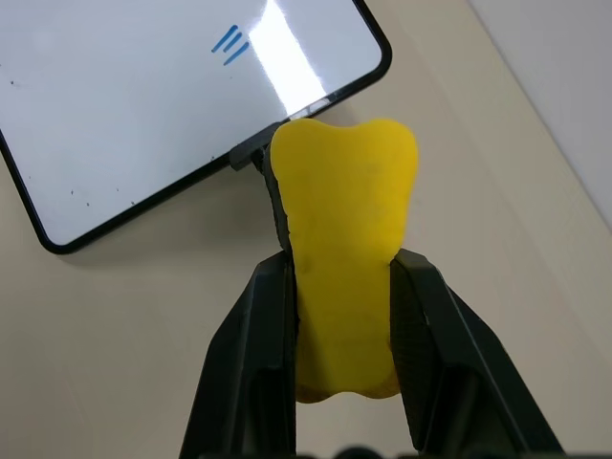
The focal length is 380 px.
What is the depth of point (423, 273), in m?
0.079
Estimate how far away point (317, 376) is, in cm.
8.7
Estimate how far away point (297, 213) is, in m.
0.086
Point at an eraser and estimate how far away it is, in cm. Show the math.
Position in the image: (346, 259)
Endpoints: (343, 127), (343, 391)
Apparent size = 391 - 127 = 264 px
True size ≈ 6.3 cm
Distance from the camera = focal length · true size / apparent size = 380 · 6.3 / 264 = 9.1 cm
